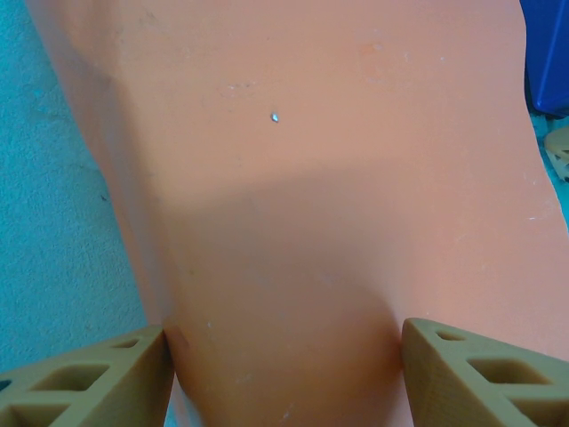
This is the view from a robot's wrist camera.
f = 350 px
<question>Should the paper at pixel (338,178) go down or up in the frame in order to reach the dispenser at pixel (547,53)?
A. up
B. down</question>
<answer>A.</answer>
<question>Hey, the gripper's getting a bit close to the dispenser at pixel (547,53) — which way should it scoot sideways to line up?
A. left
B. right</question>
<answer>B.</answer>
<question>As the image shows it, is the paper at pixel (338,178) left or right of the dispenser at pixel (547,53)?
A. left
B. right</question>
<answer>A.</answer>
<question>i need to know: does the paper at pixel (338,178) go farther from the camera or closer to the camera when it's moved to the dispenser at pixel (547,53)?
A. closer
B. farther</question>
<answer>B.</answer>
